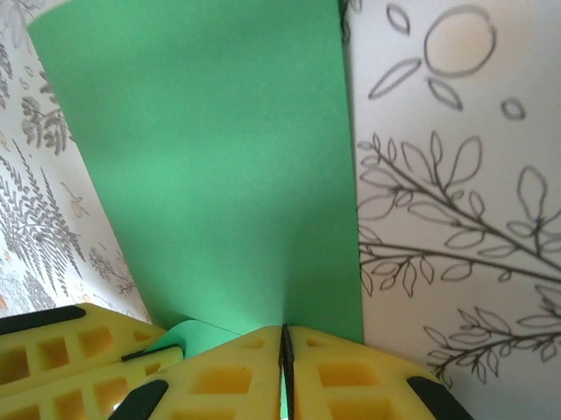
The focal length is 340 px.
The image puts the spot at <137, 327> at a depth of 5.0 in.
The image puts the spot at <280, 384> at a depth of 2.5 in.
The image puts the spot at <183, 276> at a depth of 4.5 in.
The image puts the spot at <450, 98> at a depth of 2.0 in.
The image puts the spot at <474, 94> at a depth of 1.9 in.
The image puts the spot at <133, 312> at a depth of 6.2 in.
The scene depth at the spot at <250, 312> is 3.9 in.
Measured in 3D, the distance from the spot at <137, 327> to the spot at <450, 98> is 4.9 in.
